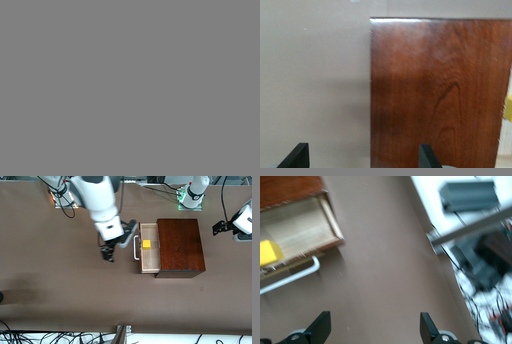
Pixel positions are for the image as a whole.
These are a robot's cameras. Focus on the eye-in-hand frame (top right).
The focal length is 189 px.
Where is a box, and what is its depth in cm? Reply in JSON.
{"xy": [441, 98], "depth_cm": 35.1}
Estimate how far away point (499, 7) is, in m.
0.507
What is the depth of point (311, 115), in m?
0.593
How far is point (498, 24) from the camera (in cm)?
32.1
